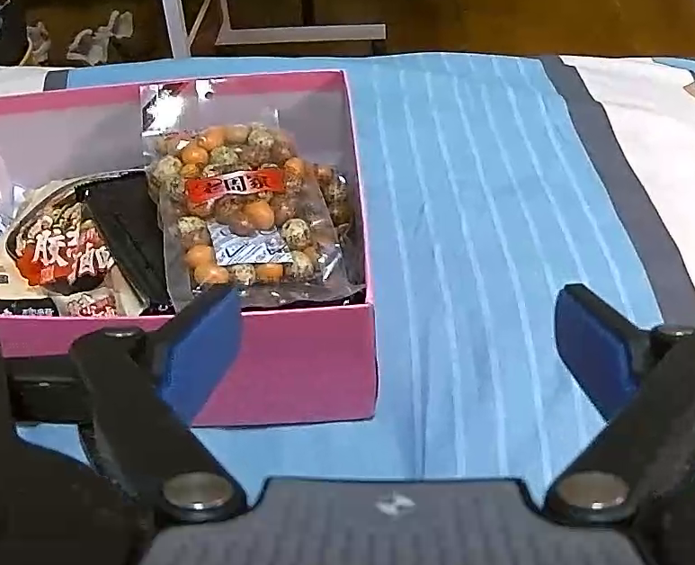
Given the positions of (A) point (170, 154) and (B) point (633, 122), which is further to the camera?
(B) point (633, 122)

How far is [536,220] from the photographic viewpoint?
478mm

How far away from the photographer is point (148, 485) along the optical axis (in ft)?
0.228

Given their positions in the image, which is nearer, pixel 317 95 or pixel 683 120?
pixel 317 95

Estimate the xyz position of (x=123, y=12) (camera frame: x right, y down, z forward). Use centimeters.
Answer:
(-55.3, -62.8, 146.9)

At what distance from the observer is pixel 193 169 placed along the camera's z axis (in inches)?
15.25

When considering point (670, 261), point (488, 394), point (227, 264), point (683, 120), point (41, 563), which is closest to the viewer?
point (41, 563)

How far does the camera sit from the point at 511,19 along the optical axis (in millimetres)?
1488

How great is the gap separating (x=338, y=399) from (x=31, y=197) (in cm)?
28.5

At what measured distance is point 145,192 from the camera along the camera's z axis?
39.0 cm

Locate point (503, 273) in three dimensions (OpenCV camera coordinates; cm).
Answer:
(10.5, -0.4, 44.9)

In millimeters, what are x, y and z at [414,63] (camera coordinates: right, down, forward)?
(64, -208, 618)

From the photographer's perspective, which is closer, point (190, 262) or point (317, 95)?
point (190, 262)

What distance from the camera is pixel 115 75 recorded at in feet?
2.079

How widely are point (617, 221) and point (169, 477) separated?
18.07 inches

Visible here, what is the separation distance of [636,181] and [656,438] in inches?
18.65

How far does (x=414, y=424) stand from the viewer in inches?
15.14

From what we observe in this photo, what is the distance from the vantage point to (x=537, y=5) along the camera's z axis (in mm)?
1523

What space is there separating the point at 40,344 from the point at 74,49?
4.122 feet

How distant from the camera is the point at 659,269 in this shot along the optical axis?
0.437 m

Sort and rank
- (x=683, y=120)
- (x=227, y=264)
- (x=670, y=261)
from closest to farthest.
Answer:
1. (x=227, y=264)
2. (x=670, y=261)
3. (x=683, y=120)

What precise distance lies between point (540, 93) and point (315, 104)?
0.234 m

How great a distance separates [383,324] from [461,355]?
55 mm
